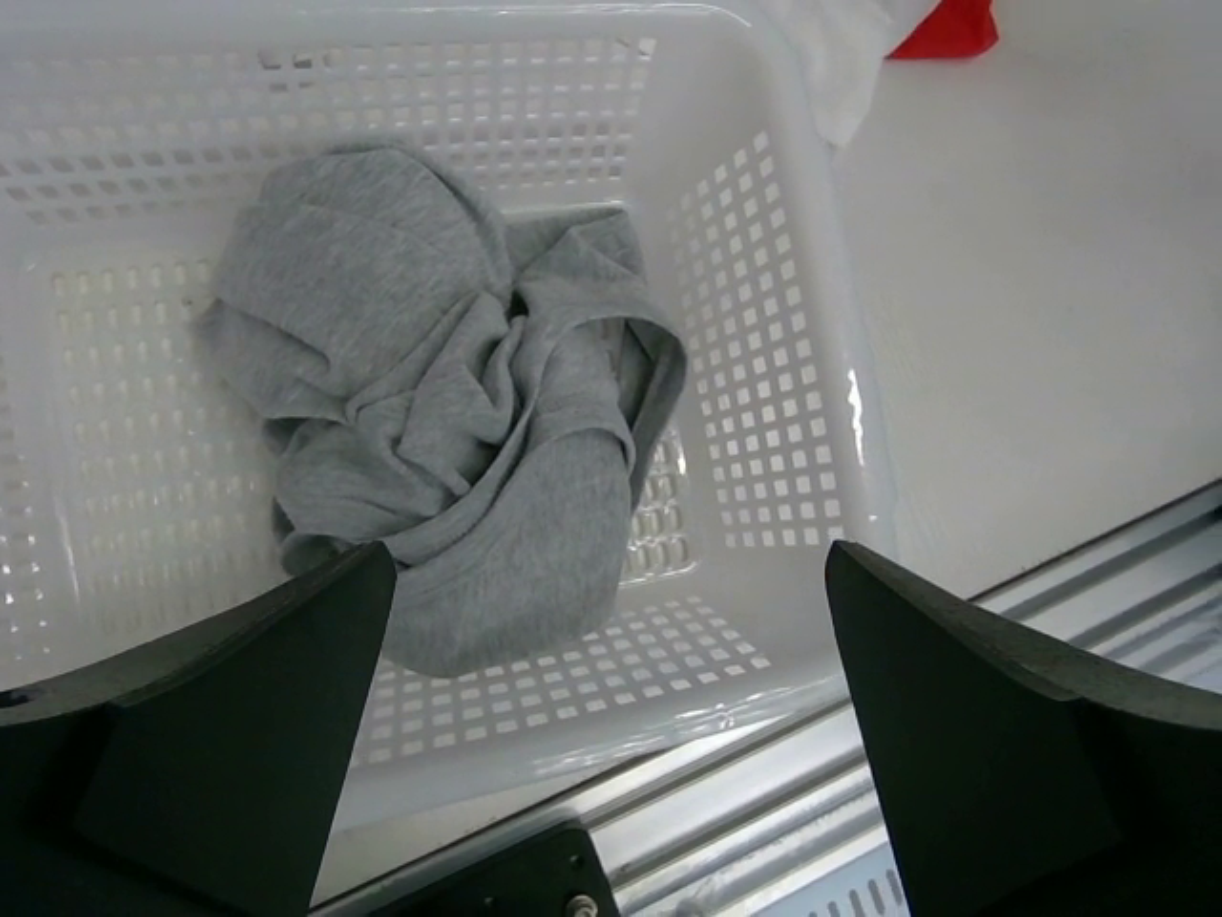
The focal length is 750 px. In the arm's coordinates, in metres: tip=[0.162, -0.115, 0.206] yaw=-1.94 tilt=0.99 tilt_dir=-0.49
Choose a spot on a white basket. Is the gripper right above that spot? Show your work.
White basket: at (149, 113)
Spot straight below the gripper: (546, 547)
Offset right in the picture ≈ -0.142 m
Offset up in the picture ≈ 0.151 m
Picture right, in the arm's axes = (cos(yaw), sin(yaw)) = (cos(-1.94), sin(-1.94)) = (-0.361, -0.933)
Picture up, in the arm's axes = (-sin(yaw), cos(yaw)) = (0.933, -0.361)
Move = offset right · picture right + offset up · picture up = -0.142 · (-0.361, -0.933) + 0.151 · (0.933, -0.361) = (0.192, 0.078) m
Target = tip + move = (0.162, -0.115) + (0.192, 0.078) = (0.354, -0.037) m
Distance to move = √(0.192² + 0.078²) = 0.207 m
Lined up (within 0.02 m)? 0.207 ≥ 0.02, so no
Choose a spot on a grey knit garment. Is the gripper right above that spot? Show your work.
Grey knit garment: at (464, 377)
Spot straight below the gripper: (546, 547)
Offset right in the picture ≈ -0.030 m
Offset up in the picture ≈ 0.056 m
Picture right, in the arm's axes = (cos(yaw), sin(yaw)) = (cos(-1.94), sin(-1.94)) = (-0.361, -0.933)
Picture up, in the arm's axes = (-sin(yaw), cos(yaw)) = (0.933, -0.361)
Move = offset right · picture right + offset up · picture up = -0.030 · (-0.361, -0.933) + 0.056 · (0.933, -0.361) = (0.063, 0.008) m
Target = tip + move = (0.162, -0.115) + (0.063, 0.008) = (0.225, -0.107) m
Distance to move = √(0.063² + 0.008²) = 0.064 m
Lined up (within 0.02 m)? 0.064 ≥ 0.02, so no
